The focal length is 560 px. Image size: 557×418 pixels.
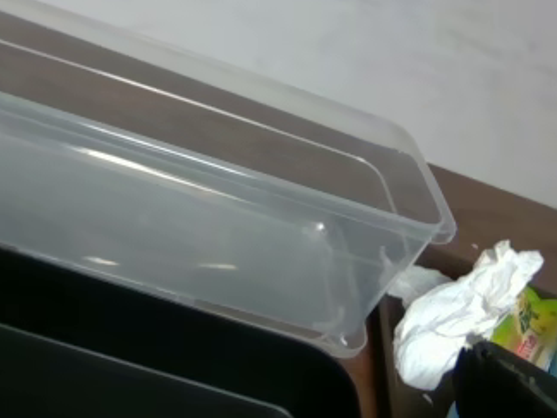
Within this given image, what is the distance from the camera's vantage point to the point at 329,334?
0.350m

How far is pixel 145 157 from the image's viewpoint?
26.5 cm

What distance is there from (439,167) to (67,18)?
0.453 metres

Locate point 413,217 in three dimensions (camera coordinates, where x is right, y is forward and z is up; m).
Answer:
(0.078, 0.342, -0.005)

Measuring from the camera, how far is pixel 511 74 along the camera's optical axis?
60.8 centimetres

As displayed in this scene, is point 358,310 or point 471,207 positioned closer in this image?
point 358,310

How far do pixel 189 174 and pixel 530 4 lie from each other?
453mm

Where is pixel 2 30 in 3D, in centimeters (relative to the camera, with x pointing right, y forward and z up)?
(-18.7, 35.2, 12.1)

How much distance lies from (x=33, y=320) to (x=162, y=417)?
0.079m

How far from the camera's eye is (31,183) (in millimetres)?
279

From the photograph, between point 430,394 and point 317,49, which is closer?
point 430,394

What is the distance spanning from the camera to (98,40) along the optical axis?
364 mm

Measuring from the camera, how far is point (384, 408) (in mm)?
334

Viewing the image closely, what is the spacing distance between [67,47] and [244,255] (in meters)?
0.191

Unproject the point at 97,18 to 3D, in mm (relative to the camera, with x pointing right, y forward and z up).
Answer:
(-192, 561, 201)

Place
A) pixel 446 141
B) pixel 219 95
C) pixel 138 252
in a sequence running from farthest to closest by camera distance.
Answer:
pixel 446 141
pixel 219 95
pixel 138 252

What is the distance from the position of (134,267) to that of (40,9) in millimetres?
192

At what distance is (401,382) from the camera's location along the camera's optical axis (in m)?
0.352

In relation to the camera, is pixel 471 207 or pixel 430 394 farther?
pixel 471 207

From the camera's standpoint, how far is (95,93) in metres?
0.378

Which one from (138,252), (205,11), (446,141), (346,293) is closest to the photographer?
(138,252)

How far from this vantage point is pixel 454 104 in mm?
626

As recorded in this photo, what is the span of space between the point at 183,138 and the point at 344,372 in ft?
0.662
